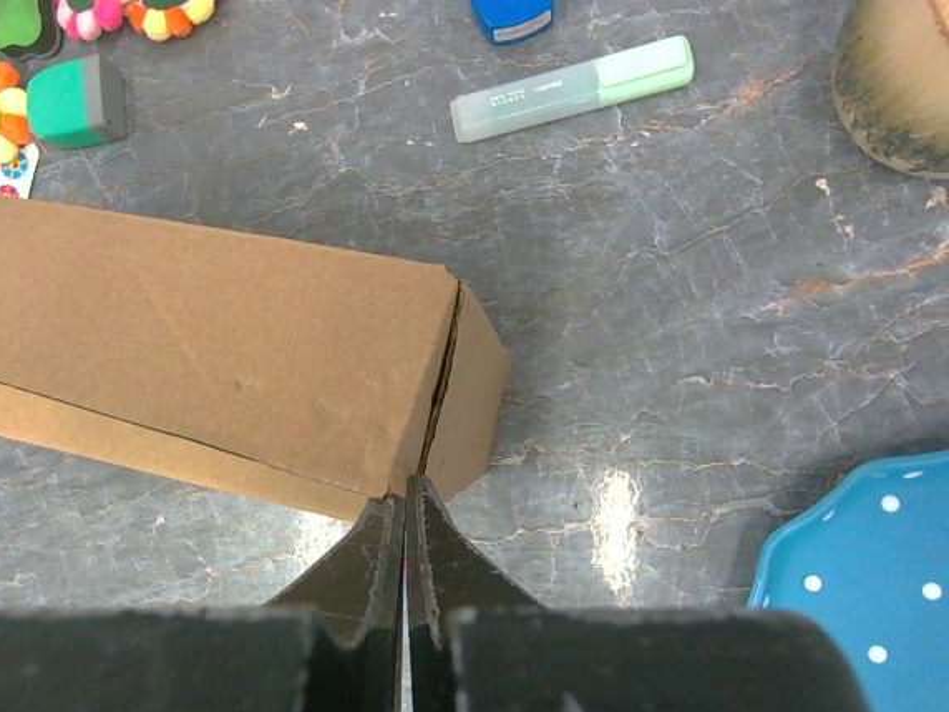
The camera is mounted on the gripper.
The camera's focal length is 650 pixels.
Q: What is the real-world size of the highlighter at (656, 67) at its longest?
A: Around 11.6 cm.
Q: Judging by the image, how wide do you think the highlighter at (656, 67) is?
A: Around 2.3 cm.
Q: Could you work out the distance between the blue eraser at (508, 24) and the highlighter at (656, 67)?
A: Around 7.5 cm.
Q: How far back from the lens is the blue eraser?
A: Around 32.0 cm.
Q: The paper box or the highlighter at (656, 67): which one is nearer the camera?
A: The paper box.
